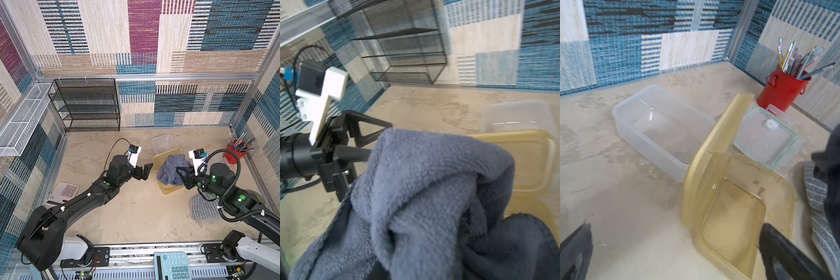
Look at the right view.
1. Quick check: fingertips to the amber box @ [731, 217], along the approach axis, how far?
Around 14.1 centimeters to go.
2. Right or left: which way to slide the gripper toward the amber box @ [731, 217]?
Easy: right.
